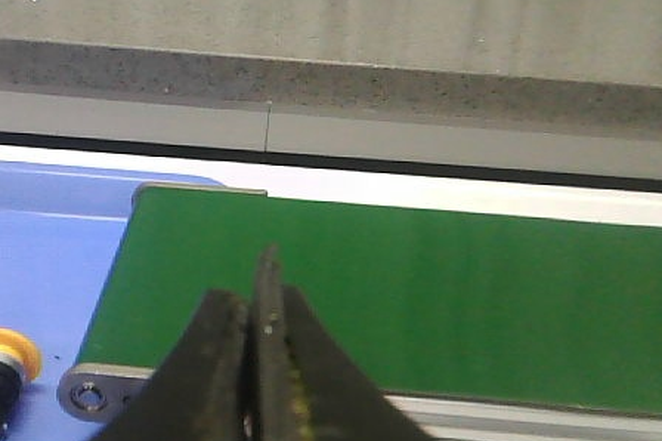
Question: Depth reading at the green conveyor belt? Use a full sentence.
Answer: The depth of the green conveyor belt is 35.4 cm.

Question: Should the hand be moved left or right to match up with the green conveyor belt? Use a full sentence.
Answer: Compared with the jaws, the green conveyor belt is off to the right.

